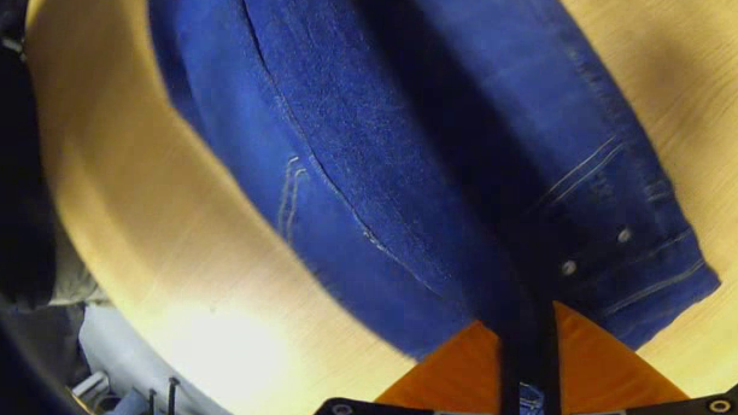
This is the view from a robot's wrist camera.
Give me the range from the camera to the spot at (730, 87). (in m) about 0.131 metres
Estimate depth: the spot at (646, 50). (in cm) about 14.2 centimetres
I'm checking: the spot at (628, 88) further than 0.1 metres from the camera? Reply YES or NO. YES
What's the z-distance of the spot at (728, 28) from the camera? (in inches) about 4.8 inches
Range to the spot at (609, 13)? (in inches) about 5.6 inches
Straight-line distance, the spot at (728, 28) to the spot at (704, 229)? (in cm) about 13.8 centimetres
